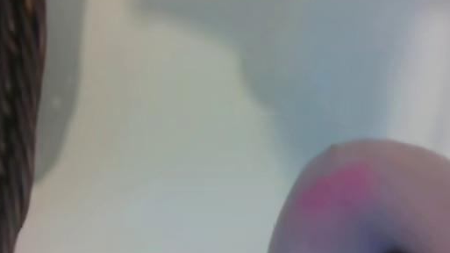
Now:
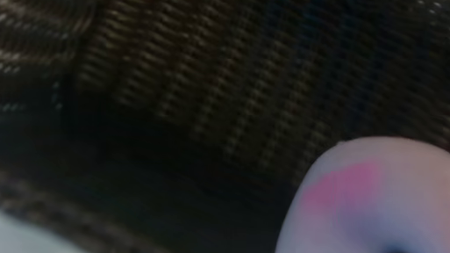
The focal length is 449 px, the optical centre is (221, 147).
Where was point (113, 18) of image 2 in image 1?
out of view
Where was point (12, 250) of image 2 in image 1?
out of view
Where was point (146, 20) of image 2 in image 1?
out of view
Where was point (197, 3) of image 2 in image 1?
out of view
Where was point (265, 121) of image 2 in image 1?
out of view
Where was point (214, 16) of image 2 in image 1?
out of view
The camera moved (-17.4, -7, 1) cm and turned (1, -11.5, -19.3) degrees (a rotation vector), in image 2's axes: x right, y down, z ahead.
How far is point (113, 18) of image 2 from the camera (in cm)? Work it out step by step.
Same point in image 1: out of view, so can't triangulate
Estimated depth ≈ 32.8 cm
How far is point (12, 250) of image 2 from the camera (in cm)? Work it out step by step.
Same point in image 1: out of view, so can't triangulate
Estimated depth ≈ 31.7 cm
